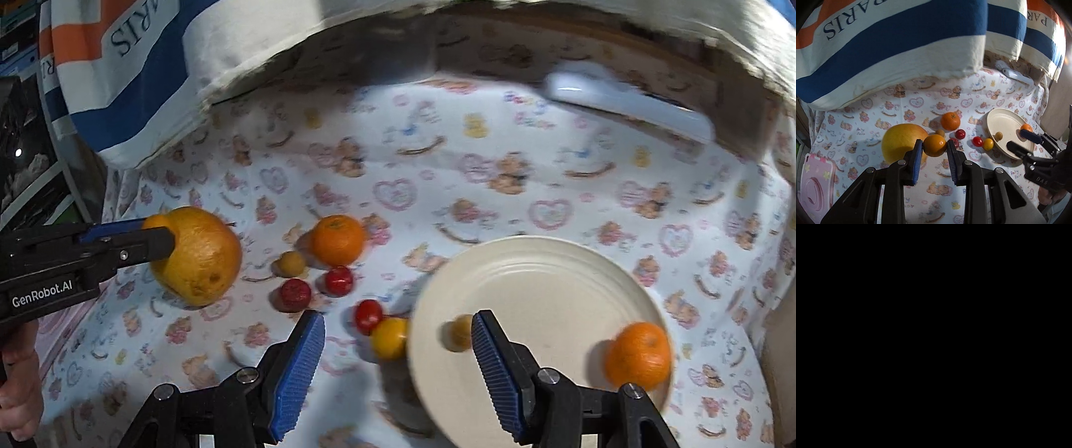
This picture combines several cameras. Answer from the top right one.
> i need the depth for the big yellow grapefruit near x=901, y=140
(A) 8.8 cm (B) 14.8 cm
(B)
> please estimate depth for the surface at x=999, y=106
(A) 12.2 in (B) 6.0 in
(A)
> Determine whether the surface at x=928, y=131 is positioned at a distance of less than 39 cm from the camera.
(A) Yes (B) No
(A)
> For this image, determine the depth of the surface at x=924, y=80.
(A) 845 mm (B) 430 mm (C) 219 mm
(C)
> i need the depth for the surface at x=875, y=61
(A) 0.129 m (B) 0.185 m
(A)
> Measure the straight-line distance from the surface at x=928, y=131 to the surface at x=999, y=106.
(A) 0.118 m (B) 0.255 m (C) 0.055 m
(B)
